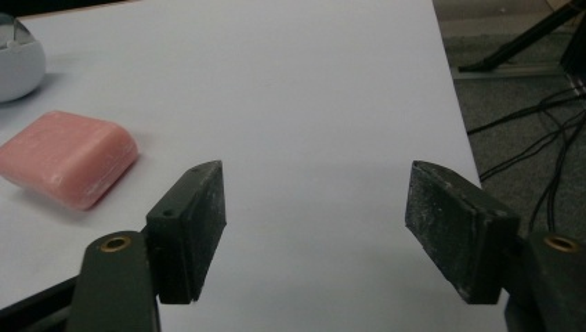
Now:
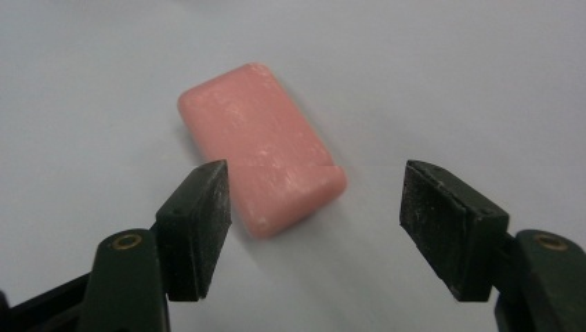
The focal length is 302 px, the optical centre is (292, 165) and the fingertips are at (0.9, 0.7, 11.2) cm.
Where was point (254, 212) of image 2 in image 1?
[46, 175]
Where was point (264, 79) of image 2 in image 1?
[54, 115]
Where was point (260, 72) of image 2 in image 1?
[52, 113]
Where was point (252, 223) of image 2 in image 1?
[47, 185]
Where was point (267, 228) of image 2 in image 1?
[61, 182]
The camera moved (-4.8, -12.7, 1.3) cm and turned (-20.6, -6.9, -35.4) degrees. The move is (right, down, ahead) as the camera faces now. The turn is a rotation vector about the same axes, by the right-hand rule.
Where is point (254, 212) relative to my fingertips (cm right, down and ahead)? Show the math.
Match in image 1: (46, 175)
Lens distortion: small
Corrected for the turn = (46, 175) rotated by (20.6, 6.9, 35.4) degrees = (145, -73)
Disparity in y = -73 - 212 = -285 px
Pixels from centre = -73 - 165 = -238 px
Depth = (focal length * move down - pixels from centre * move ahead) / disparity = (302 * (-12.7) - (-238) * 1.3) / (-285) = (-3835.4 - (-309.4)) / (-285) = -3526 / (-285) = 12.4 cm
Right of the camera = (x - centre x) * depth / focal length = (254 - 292) * 12.4 / 302 = -1.6 cm
Down from the camera = (y - centre y) * depth / focal length = (212 - 165) * 12.4 / 302 = 1.9 cm
Offset = (right, down, depth) - fingertips = (-1.6, 1.9, 12.4) - (0.9, 0.7, 11.2) = (-2.5, 1.2, 1.2) cm
If I closed now, would that point be between the fingertips? maybe
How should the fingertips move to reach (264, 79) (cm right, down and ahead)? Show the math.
Match in image 1: (54, 115)
Lens distortion: small
Corrected for the turn = (54, 115) rotated by (20.6, 6.9, 35.4) degrees = (177, -139)
Disparity in y = -139 - 79 = -218 px
Pixels from centre = -139 - 165 = -304 px
Depth = (focal length * move down - pixels from centre * move ahead) / disparity = (302 * (-12.7) - (-304) * 1.3) / (-218) = (-3835.4 - (-395.2)) / (-218) = -3440.2 / (-218) = 15.8 cm
Right of the camera = (x - centre x) * depth / focal length = (264 - 292) * 15.8 / 302 = -1.5 cm
Down from the camera = (y - centre y) * depth / focal length = (79 - 165) * 15.8 / 302 = -4.5 cm
Offset = (right, down, depth) - fingertips = (-1.5, -4.5, 15.8) - (0.9, 0.7, 11.2) = (-2.4, -5.2, 4.6) cm
If I closed now, would that point be between the fingertips? no
